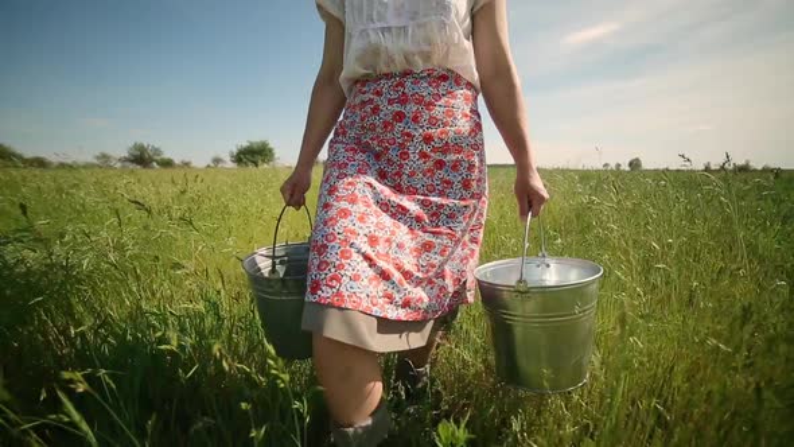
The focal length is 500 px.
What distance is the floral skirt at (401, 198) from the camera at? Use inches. 45.0
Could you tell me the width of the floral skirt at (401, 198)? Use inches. 15.3
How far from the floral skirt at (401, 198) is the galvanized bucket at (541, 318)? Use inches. 15.8
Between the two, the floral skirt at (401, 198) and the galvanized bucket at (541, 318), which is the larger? floral skirt
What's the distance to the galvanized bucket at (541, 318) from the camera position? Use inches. 41.7
